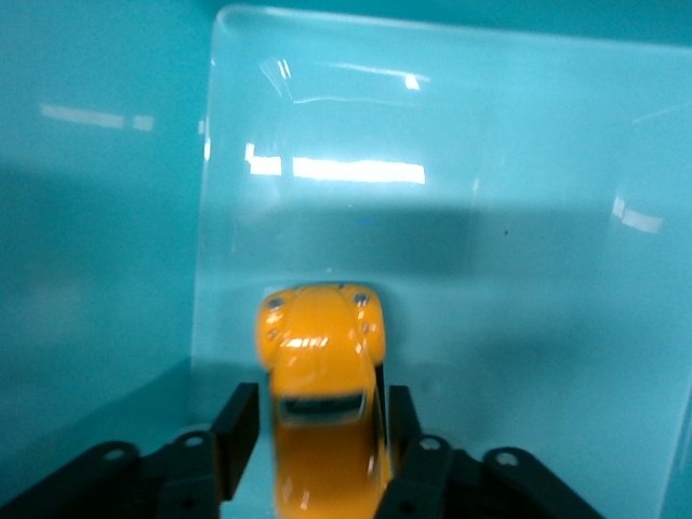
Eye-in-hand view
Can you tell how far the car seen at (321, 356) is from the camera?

I'd say 0.142 metres.

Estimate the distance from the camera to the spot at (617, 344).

About 0.183 metres from the camera.

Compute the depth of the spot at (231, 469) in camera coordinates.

It's about 0.124 metres away.

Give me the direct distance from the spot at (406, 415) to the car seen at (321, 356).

My estimate is 0.034 metres.

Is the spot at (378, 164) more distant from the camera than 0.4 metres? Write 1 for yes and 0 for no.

0

